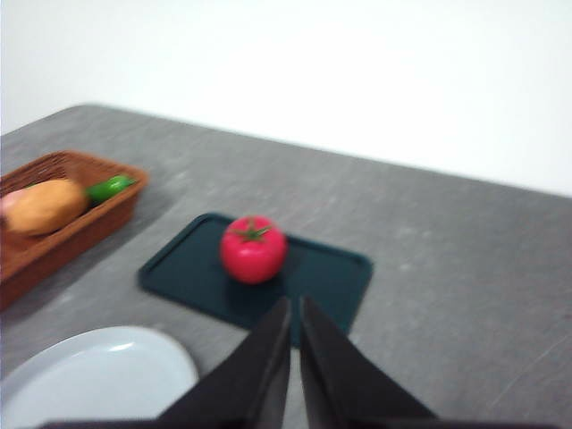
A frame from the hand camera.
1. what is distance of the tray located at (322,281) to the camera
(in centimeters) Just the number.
49.6
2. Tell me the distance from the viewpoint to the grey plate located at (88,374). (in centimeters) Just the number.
38.8
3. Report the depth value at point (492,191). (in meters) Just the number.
0.676
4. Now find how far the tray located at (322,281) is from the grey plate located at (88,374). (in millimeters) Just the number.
265
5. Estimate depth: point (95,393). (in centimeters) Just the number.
37.3
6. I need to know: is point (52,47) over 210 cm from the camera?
No.
